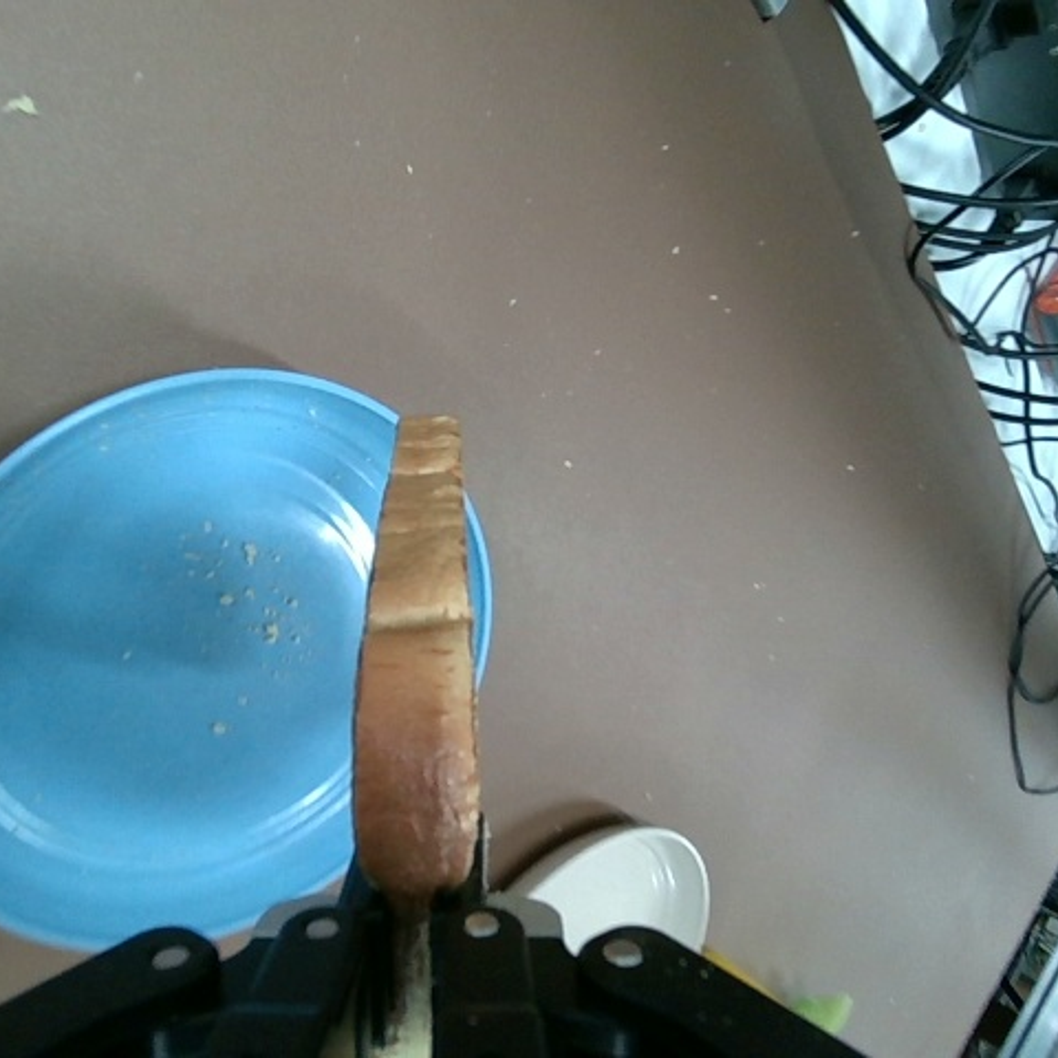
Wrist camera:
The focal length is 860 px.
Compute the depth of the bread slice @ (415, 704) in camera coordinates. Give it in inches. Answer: 4.8 inches
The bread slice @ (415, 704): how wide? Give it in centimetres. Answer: 1.7 centimetres
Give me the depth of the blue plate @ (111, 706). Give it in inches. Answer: 10.7 inches
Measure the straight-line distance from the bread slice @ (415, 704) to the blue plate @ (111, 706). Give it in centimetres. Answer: 18.6 centimetres
